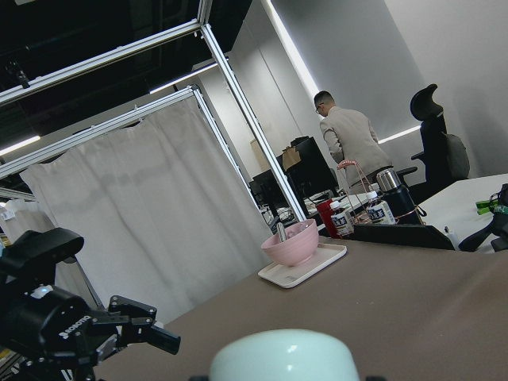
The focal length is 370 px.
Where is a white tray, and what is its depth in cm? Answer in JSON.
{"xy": [282, 275], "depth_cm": 112.4}
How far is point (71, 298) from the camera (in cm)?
39.0
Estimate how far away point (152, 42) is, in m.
1.328
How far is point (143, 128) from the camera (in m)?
1.917
